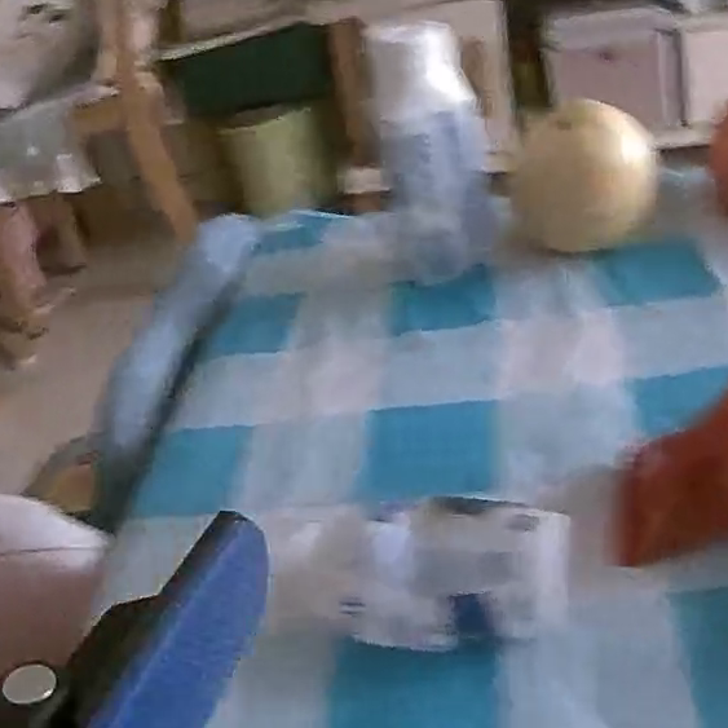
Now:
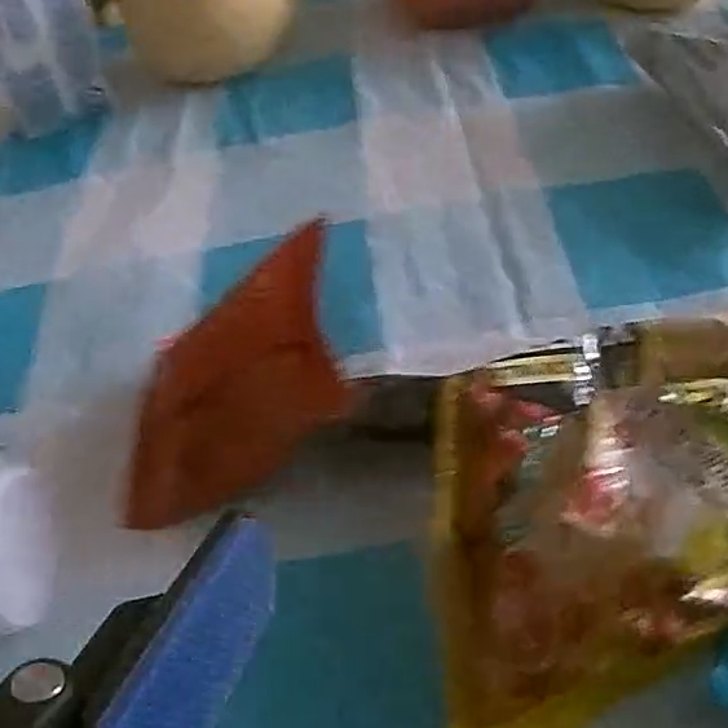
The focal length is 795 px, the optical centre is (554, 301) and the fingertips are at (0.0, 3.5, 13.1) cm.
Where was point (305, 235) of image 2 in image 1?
out of view
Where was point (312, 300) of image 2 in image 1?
out of view
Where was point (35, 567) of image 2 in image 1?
[561, 588]
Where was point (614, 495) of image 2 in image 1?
out of view
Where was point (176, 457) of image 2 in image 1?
[664, 515]
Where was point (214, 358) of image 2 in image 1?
[713, 441]
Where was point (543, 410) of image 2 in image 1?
out of view
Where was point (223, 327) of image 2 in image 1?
[719, 420]
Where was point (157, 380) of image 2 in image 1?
[639, 464]
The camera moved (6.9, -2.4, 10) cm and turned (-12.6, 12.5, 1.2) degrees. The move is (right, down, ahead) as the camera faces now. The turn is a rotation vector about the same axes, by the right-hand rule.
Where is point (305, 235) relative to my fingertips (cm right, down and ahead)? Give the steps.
Match in image 1: out of view, so can't triangulate
Estimated depth ≈ 17.2 cm
Right of the camera ≈ -5.6 cm
Down from the camera ≈ -1.5 cm
From the fingertips = (right, down, depth) - fingertips = (-5.6, -1.5, 17.2) - (0.0, 3.5, 13.1) = (-5.6, -5.0, 4.1) cm
Between the fingers? no
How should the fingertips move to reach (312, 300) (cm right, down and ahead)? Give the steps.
Match in image 1: out of view, so can't triangulate
Estimated depth ≈ 15.5 cm
Right of the camera ≈ -4.9 cm
Down from the camera ≈ 0.0 cm
From the fingertips = (right, down, depth) - fingertips = (-4.9, 0.0, 15.5) - (0.0, 3.5, 13.1) = (-4.9, -3.5, 2.4) cm
Between the fingers? no
